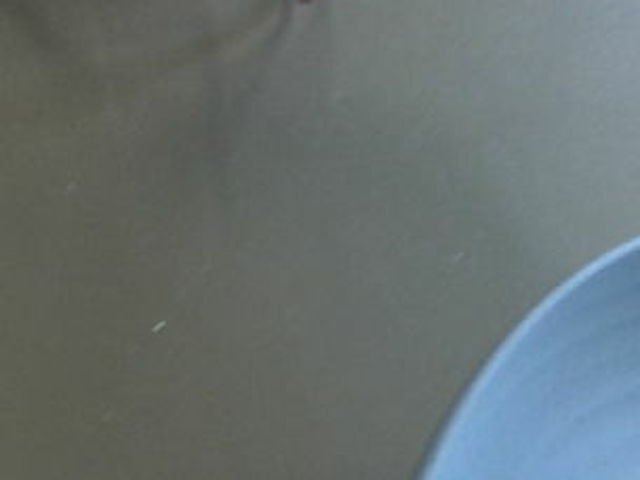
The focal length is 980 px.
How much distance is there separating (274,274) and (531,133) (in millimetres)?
115

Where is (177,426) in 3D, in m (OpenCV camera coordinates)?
(-0.041, 0.054, 0.279)

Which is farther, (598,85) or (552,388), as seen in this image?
(598,85)

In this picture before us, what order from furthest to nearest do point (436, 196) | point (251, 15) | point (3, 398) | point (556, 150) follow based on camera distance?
point (556, 150) > point (436, 196) > point (251, 15) > point (3, 398)

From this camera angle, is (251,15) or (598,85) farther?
(598,85)

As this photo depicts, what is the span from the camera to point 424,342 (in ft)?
1.055

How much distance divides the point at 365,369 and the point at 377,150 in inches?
2.84

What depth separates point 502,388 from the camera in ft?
0.612

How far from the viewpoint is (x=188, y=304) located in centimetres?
28.6

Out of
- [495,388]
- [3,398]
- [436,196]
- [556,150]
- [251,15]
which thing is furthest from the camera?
[556,150]

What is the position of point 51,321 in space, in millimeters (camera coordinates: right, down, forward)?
(-74, 22, 267)

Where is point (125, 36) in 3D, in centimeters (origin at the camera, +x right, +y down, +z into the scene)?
(-5.8, -6.0, 29.0)

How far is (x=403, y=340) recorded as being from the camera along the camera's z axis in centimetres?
31.8

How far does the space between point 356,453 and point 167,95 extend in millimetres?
124

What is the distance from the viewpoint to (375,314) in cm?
31.5

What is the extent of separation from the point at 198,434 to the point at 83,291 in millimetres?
53

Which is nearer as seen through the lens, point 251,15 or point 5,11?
point 5,11

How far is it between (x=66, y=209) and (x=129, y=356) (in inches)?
1.79

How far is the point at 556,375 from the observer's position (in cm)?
19.8

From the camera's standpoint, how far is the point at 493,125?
1.144ft

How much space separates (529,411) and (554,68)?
201 millimetres

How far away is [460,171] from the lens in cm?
33.9

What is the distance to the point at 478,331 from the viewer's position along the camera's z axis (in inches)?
13.08
